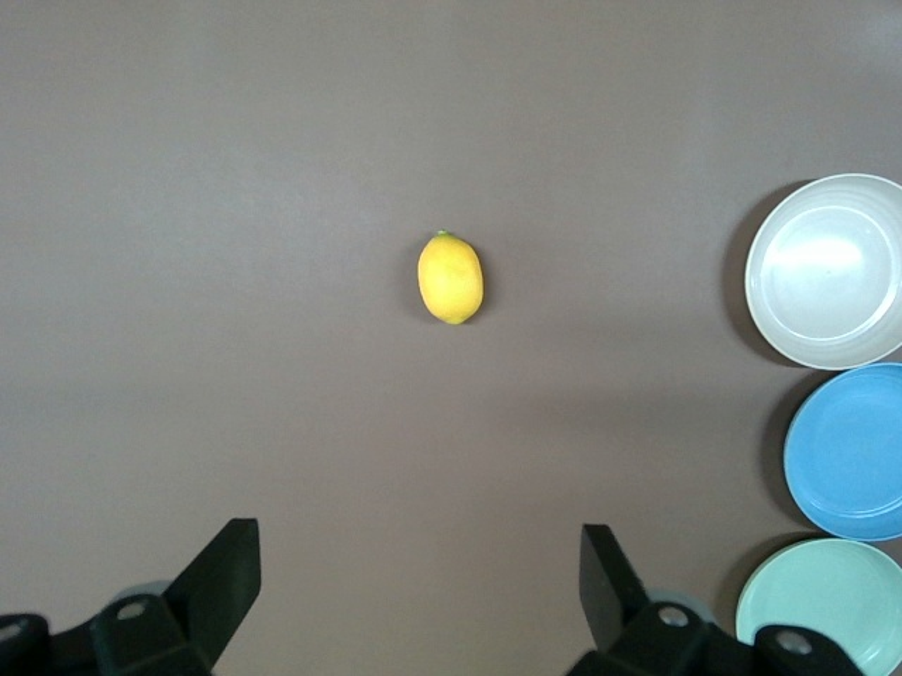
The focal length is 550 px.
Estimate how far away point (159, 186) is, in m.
0.558
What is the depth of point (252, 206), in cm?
56.1
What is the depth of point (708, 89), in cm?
54.5
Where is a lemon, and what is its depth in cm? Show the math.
Location: (448, 268)
Opposite edges: (451, 234), (451, 323)
Apparent size = 323 - 234 = 89 px
True size ≈ 8.7 cm
Depth = focal length · true size / apparent size = 550 · 8.7 / 89 = 53.8 cm
